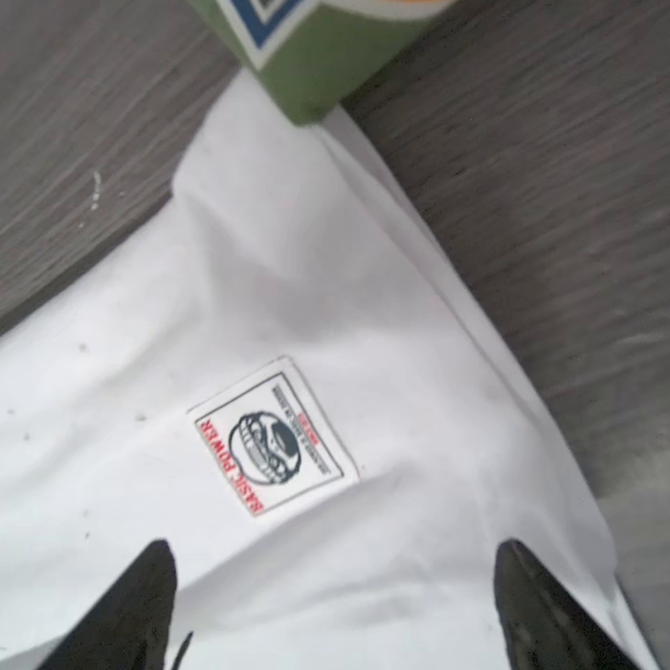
### What's the left-right separation from the fingertips to the small sewn label at (275, 438)?
a: left 24 millimetres
b: right 24 millimetres
a

### Depth reading at the small sewn label at (275, 438)?
a: 85 millimetres
b: 140 millimetres
b

